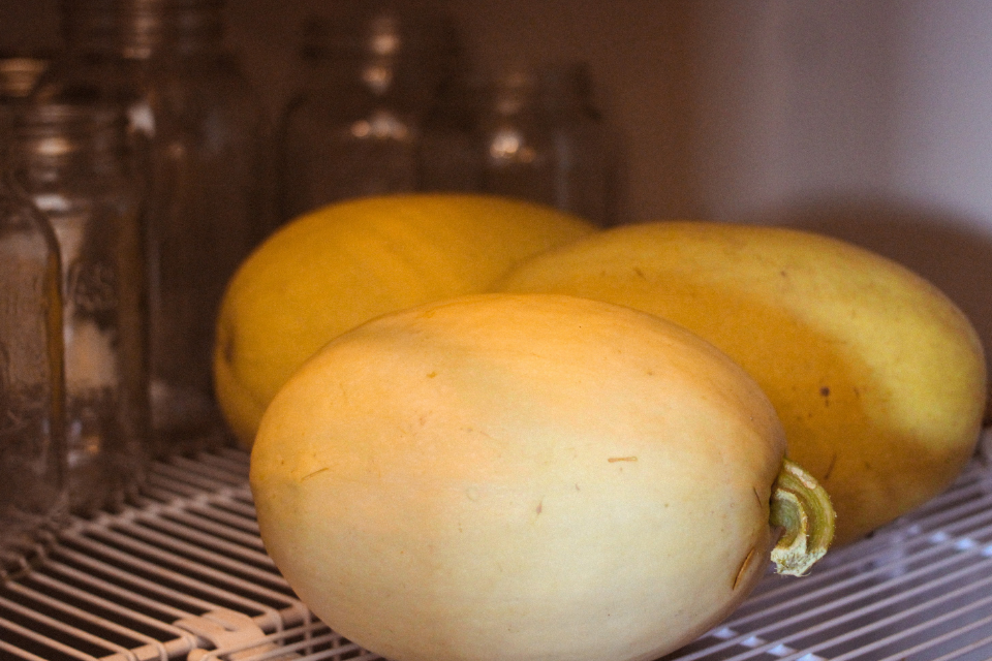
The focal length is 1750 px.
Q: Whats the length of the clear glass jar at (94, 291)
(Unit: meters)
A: 0.187 meters
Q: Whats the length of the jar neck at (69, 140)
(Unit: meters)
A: 0.049 meters
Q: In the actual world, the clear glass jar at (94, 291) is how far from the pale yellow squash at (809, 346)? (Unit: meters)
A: 0.331 meters
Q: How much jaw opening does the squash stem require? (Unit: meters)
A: 0.022 meters
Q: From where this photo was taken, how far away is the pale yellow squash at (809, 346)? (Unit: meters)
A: 0.693 meters
